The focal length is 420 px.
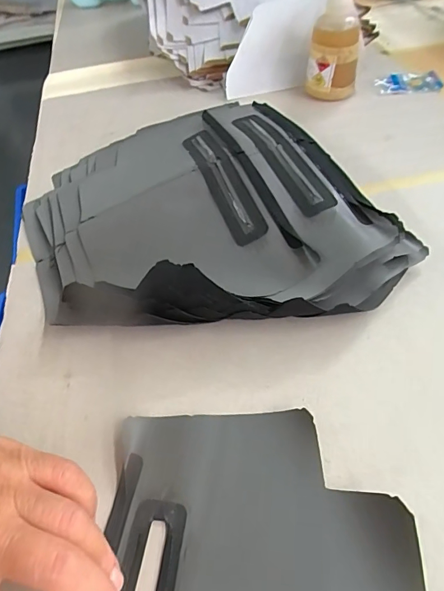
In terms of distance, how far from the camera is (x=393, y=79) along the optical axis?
0.566m

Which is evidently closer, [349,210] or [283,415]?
[283,415]

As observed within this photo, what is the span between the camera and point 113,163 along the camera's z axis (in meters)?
0.459

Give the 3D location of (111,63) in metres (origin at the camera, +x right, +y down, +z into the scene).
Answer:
(-0.182, -0.384, 0.673)

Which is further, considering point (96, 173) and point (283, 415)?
point (96, 173)

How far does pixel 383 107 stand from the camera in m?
0.527

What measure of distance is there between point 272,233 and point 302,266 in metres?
0.038

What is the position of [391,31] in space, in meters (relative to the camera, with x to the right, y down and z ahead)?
(0.276, -0.430, 0.663)

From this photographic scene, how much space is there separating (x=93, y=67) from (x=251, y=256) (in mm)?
547

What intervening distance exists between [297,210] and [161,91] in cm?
39.4

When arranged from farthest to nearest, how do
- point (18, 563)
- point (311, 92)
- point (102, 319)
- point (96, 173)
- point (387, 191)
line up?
point (311, 92)
point (96, 173)
point (387, 191)
point (102, 319)
point (18, 563)

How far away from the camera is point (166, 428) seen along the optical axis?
0.275 m

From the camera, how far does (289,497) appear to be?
9.66 inches

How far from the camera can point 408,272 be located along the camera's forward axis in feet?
1.141

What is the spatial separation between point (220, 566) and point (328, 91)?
538 millimetres

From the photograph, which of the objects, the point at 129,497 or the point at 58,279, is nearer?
the point at 129,497

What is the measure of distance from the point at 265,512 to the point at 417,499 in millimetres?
85

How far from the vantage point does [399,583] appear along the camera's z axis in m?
0.215

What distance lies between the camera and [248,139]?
1.290 ft

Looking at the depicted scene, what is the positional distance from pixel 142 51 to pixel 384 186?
515 mm

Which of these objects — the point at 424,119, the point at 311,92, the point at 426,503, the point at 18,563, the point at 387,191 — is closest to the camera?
the point at 18,563

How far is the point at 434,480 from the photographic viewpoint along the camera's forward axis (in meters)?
0.247

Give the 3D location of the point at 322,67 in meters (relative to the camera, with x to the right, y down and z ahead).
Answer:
(0.128, -0.292, 0.523)
